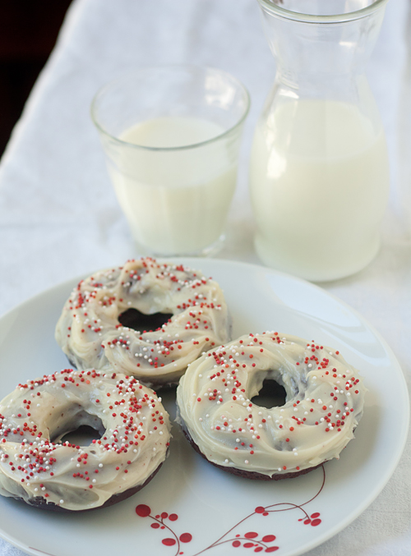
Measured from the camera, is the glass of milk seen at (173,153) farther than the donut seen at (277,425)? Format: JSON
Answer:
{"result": true}
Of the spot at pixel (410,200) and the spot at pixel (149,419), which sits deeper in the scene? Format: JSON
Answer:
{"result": "spot at pixel (410,200)"}
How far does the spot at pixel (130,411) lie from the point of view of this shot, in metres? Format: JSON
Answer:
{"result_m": 0.424}
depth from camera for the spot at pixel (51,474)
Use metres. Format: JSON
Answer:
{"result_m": 0.402}
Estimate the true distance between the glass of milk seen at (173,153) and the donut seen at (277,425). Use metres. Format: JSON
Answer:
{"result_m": 0.165}
